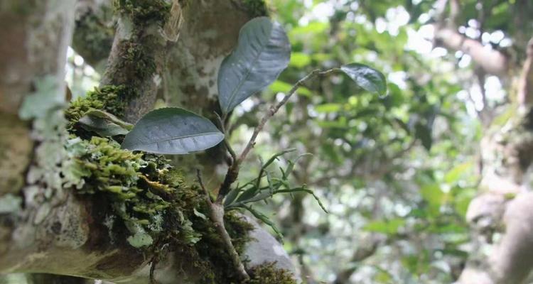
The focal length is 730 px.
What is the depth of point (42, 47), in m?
0.371
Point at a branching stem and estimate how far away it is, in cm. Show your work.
Pixel: (261, 125)
Edge pixels: (216, 201), (315, 69)
Apparent size = √((315 − 216)² + (201 − 69)²) = 165 px
Actual size ≈ 12.1 cm
Distance = focal length × actual size / apparent size = 730 × 12.1 / 165 = 53.5 cm
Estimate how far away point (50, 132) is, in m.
0.387
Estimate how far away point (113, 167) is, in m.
0.435
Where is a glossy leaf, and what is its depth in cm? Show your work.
Pixel: (173, 133)
Edge pixels: (126, 135), (221, 132)
Apparent size = √((221 − 126)² + (135 − 132)²) = 95 px
Actual size ≈ 6.7 cm
Distance = focal length × actual size / apparent size = 730 × 6.7 / 95 = 51.5 cm
